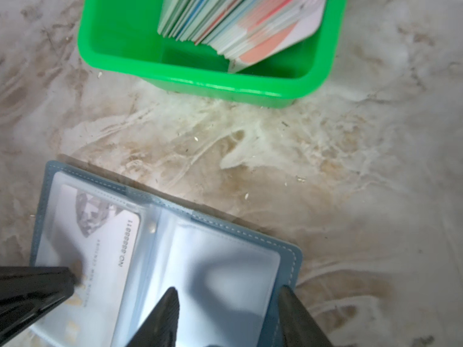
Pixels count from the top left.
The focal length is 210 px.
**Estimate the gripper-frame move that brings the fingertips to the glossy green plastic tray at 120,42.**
left: 5.1 cm, up: 9.9 cm, forward: 4.8 cm

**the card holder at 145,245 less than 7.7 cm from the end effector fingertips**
yes

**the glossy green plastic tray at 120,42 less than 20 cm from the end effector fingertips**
yes

